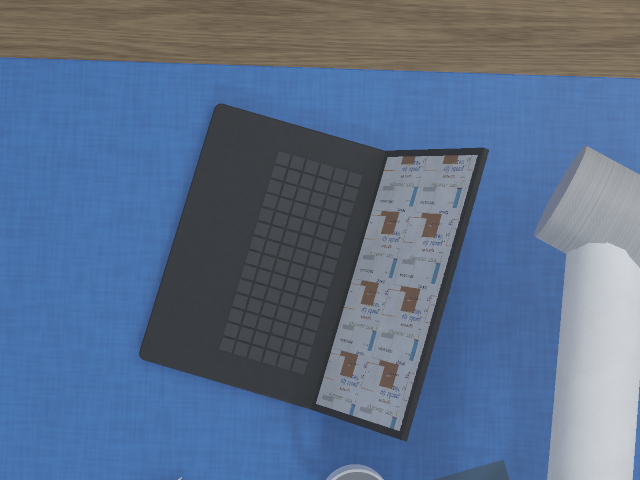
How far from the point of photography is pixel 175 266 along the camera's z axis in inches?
62.97

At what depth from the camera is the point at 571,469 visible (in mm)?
1223

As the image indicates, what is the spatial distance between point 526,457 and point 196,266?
0.479 meters

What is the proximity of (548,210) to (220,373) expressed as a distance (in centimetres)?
49.3

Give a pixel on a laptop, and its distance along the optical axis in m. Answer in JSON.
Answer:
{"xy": [313, 267], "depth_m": 1.600}

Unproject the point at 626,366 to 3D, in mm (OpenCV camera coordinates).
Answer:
(300, 124, 1239)

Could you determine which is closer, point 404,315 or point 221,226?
point 404,315

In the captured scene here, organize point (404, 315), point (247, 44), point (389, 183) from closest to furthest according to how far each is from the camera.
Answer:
point (404, 315) < point (389, 183) < point (247, 44)

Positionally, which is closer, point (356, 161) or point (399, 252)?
point (399, 252)

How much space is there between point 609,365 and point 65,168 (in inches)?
29.72

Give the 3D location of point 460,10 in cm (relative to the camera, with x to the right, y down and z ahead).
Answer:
(27.1, -44.2, 243.6)

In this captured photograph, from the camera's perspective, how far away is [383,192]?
1.590 metres

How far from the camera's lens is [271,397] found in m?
1.583

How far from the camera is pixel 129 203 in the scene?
63.79 inches

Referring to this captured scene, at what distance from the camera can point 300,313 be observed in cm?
159.3

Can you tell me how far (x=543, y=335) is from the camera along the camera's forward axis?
5.262ft

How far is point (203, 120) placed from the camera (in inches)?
64.28

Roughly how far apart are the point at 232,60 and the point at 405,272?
1.042m
